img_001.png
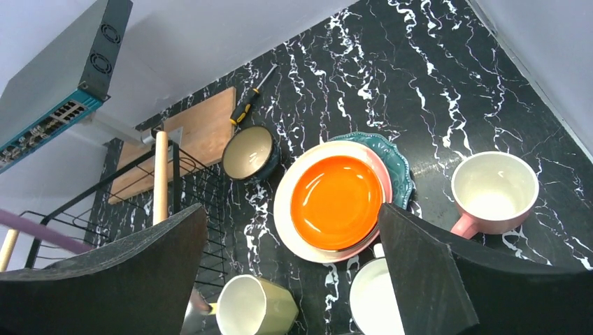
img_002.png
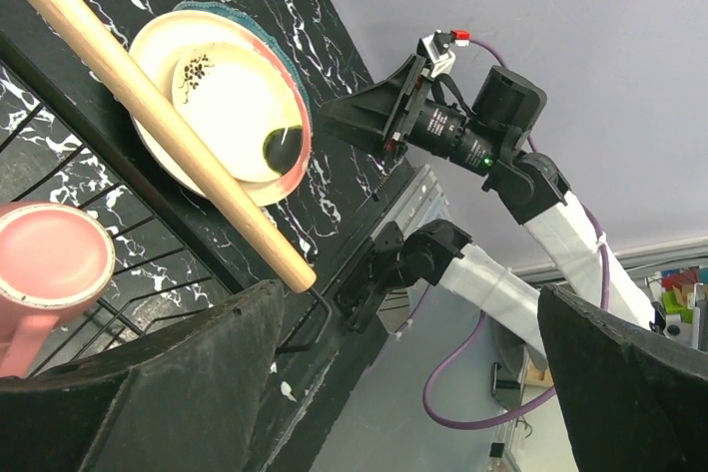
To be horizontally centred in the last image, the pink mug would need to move right.
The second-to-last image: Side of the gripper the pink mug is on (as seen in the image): right
